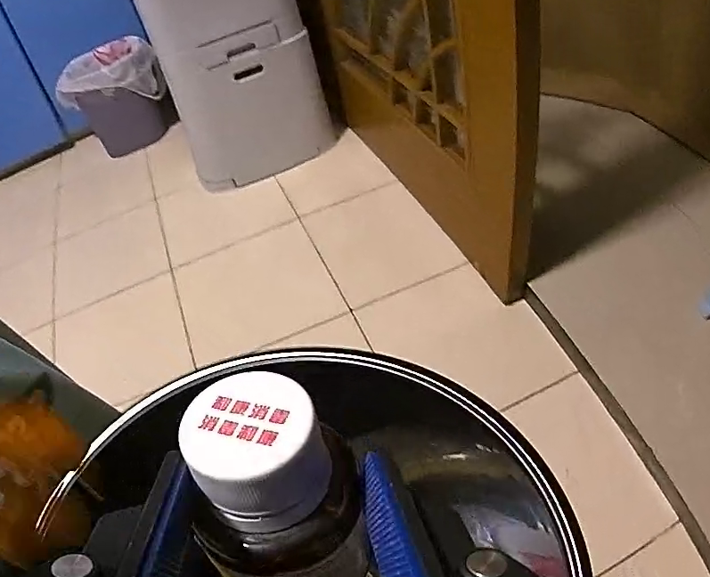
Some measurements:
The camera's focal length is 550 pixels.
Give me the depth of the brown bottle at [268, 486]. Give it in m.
Its depth is about 0.100 m.
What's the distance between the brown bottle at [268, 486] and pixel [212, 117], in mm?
Around 1181 mm.
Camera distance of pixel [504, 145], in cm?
About 73.6 cm from the camera.
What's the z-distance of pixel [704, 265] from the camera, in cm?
Roughly 89.9 cm from the viewpoint.
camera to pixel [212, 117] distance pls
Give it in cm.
Close to 116.0 cm.
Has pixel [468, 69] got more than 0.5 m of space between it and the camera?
Yep
